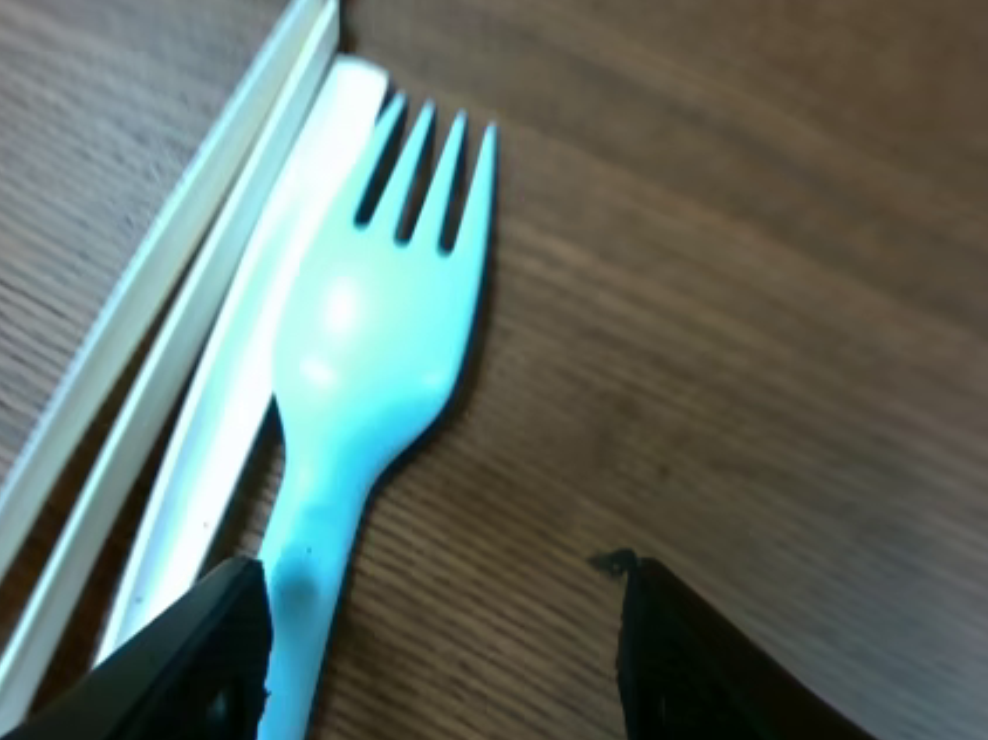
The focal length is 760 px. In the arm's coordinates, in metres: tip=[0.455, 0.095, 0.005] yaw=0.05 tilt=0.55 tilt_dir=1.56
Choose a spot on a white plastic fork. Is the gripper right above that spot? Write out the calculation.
White plastic fork: pixel (380, 312)
Where the gripper would land: (439, 565)
Offset right in the image: about -0.009 m
Offset up in the image: about 0.037 m
Image right, in the arm's axes = (cos(yaw), sin(yaw)) = (cos(0.05), sin(0.05)) = (0.999, 0.050)
Image up, in the arm's axes = (-sin(yaw), cos(yaw)) = (-0.050, 0.999)
Move = offset right * image right + offset up * image up = -0.009 * (0.999, 0.050) + 0.037 * (-0.050, 0.999) = (-0.011, 0.037) m
Goal = tip + move = (0.455, 0.095) + (-0.011, 0.037) = (0.444, 0.132) m
Distance to move = sqrt((-0.011)^2 + 0.037^2) = 0.039 m
Lined up (within 0.02 m)? 0.039 >= 0.02, so no
